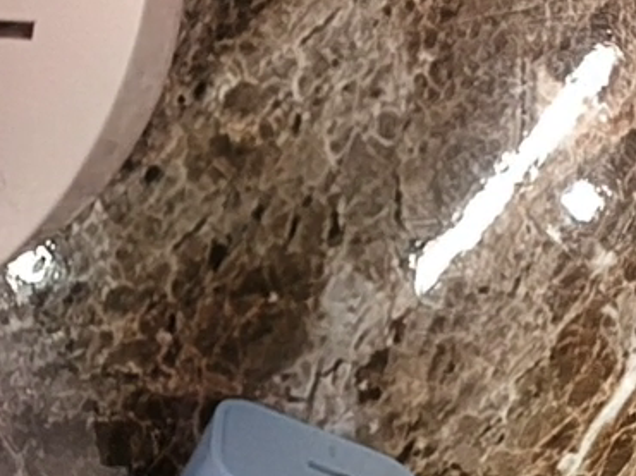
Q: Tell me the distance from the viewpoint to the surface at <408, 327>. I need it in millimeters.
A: 105 mm
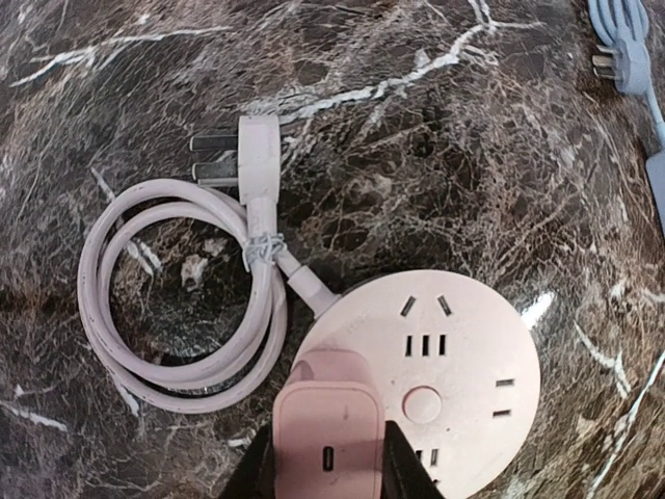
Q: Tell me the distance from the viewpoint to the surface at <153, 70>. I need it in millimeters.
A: 164 mm
